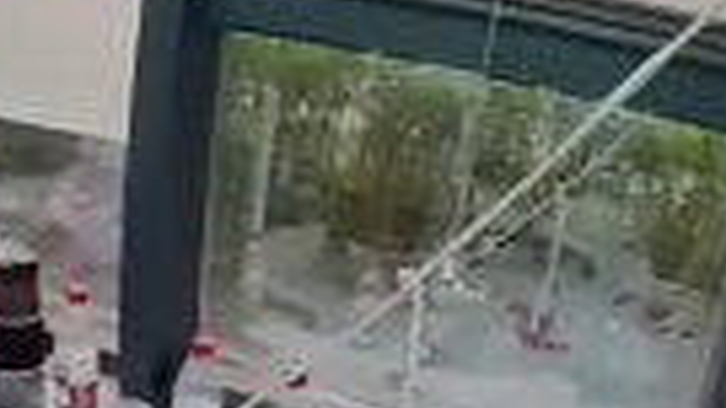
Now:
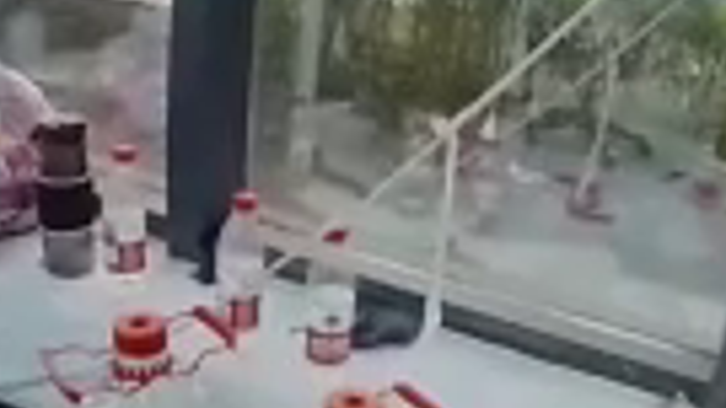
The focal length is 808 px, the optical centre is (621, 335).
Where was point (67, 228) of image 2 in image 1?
[17, 367]
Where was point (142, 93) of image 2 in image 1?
[94, 226]
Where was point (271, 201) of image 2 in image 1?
[227, 341]
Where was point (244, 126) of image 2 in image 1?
[198, 263]
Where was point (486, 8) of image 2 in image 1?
[431, 134]
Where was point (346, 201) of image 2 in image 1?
[297, 333]
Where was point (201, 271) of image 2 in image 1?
out of view
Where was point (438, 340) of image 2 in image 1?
out of view
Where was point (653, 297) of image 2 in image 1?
out of view
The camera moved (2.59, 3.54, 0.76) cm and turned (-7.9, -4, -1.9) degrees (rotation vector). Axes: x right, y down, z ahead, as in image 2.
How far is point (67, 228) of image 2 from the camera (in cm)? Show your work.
Match in image 1: (17, 367)
Lens distortion: too large to triangulate
Estimated depth ≈ 113.1 cm
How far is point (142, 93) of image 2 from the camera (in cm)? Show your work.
Match in image 1: (94, 226)
Lens distortion: too large to triangulate
Estimated depth ≈ 135.9 cm
